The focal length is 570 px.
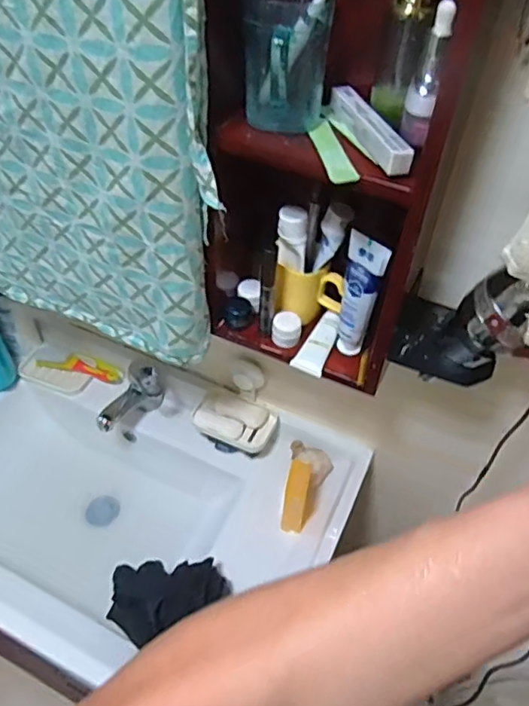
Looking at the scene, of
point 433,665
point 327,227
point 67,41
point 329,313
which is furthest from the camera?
point 329,313

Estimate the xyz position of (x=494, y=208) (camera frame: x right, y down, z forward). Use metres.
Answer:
(0.238, -0.149, 0.579)

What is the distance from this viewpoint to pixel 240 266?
0.74 m

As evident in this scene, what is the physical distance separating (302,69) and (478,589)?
44.3cm

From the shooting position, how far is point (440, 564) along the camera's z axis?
250mm

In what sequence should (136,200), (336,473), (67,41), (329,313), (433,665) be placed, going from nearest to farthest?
1. (433,665)
2. (67,41)
3. (136,200)
4. (329,313)
5. (336,473)

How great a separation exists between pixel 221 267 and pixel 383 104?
28.8 cm

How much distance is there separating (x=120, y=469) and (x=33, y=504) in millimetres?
155

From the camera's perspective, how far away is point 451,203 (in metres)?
0.60

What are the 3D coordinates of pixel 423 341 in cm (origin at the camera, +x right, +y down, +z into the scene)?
(18.0, -1.3, 64.6)

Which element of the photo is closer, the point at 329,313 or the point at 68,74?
the point at 68,74

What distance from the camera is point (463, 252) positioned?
2.047 feet

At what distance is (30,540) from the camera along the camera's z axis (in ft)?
3.33

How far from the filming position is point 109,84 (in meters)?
0.50

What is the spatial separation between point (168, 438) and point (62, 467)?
0.20m

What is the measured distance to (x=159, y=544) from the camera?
1.04 m

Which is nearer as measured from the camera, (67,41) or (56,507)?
(67,41)

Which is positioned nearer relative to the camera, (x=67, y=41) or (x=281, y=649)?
(x=281, y=649)

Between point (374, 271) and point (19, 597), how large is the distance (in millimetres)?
821

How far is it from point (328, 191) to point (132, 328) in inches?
11.65

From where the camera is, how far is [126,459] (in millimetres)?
1072

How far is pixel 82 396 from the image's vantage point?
1.07m

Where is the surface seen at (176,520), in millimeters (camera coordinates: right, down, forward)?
(-158, 300, 1052)
